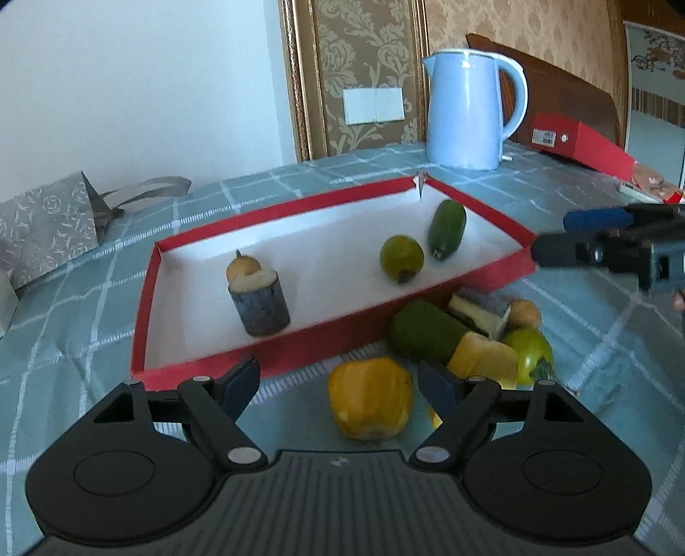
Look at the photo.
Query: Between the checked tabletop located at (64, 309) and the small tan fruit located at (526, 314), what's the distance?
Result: Approximately 43 cm.
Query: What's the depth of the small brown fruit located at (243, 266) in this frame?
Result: Approximately 24 cm.
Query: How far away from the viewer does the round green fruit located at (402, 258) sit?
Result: Approximately 24 cm.
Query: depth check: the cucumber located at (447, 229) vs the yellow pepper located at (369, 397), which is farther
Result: The cucumber.
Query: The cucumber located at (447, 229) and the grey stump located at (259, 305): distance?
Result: Approximately 17 cm.
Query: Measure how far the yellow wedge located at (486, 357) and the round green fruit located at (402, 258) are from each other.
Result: Approximately 13 cm.
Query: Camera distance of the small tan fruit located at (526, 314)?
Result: Approximately 18 cm.
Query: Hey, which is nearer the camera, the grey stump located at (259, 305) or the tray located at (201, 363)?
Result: The tray.
